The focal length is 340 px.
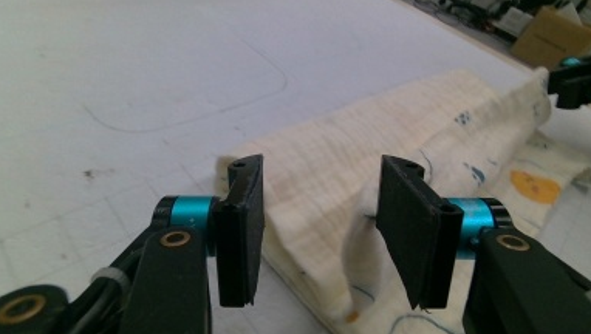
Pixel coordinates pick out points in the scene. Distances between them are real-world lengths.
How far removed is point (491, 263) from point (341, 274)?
0.252ft

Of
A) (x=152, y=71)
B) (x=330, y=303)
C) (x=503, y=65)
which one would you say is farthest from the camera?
(x=503, y=65)

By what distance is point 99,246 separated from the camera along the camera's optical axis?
0.448ft

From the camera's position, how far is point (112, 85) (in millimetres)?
210

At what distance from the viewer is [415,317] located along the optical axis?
151mm

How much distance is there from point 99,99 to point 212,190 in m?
0.095

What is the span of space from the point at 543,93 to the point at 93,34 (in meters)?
0.353

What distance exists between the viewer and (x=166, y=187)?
16.6cm

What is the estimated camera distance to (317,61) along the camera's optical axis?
1.008 feet

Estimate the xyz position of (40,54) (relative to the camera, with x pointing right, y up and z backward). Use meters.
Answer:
(-0.165, 0.073, -0.213)

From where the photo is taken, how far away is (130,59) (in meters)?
0.234

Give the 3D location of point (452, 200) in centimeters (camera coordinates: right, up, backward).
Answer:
(3.8, -0.8, -8.2)

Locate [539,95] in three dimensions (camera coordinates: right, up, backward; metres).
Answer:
(0.192, 0.057, -0.266)

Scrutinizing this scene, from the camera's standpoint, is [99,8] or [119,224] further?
[99,8]

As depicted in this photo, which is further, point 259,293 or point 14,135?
point 14,135

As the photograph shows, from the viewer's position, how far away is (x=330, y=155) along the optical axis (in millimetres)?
203

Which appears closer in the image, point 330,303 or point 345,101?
point 330,303

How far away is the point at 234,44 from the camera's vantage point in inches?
11.35

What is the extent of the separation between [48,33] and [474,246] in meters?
0.287

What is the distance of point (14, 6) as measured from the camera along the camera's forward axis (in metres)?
0.244

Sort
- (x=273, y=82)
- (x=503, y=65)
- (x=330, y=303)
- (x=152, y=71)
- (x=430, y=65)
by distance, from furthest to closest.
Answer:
(x=503, y=65) > (x=430, y=65) > (x=273, y=82) > (x=152, y=71) > (x=330, y=303)

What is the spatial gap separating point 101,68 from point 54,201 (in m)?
0.111

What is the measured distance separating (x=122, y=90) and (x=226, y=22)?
0.145 meters
